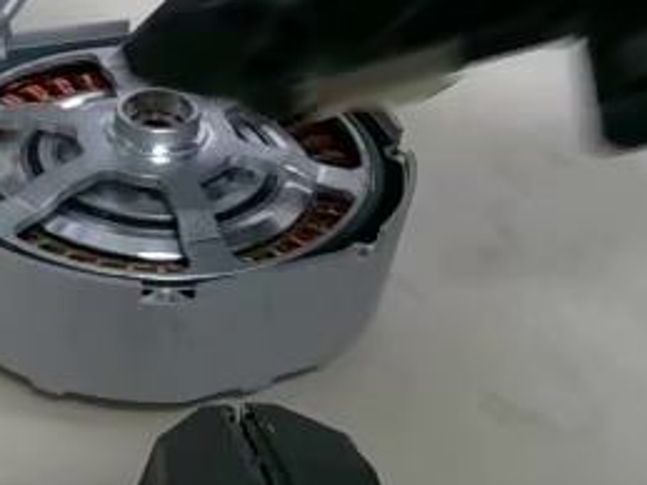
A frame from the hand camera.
(1) Which of the point at 545,453 and the point at 98,296 is the camera farther from?
Solution: the point at 545,453
(2) Compute the depth of the point at 188,256 in camera coordinates.
Solution: ~16.0 cm
(3) Could you estimate how far the point at 201,211 is from the camera?
Solution: ~17.0 cm
